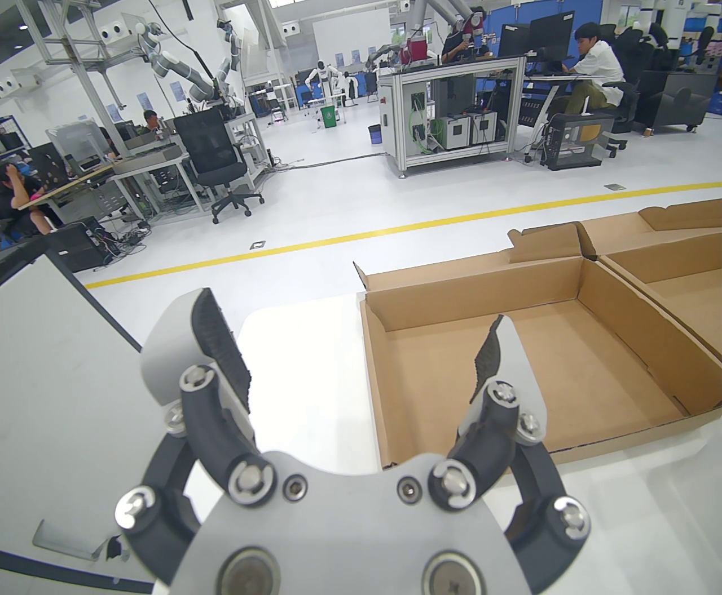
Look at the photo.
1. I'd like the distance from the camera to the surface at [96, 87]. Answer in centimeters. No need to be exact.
308
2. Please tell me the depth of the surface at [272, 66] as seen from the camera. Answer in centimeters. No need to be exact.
522
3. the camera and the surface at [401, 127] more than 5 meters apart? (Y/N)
N
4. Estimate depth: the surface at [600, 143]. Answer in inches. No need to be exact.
94
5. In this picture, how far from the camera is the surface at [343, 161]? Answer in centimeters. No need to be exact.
370
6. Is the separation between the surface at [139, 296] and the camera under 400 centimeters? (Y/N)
Y
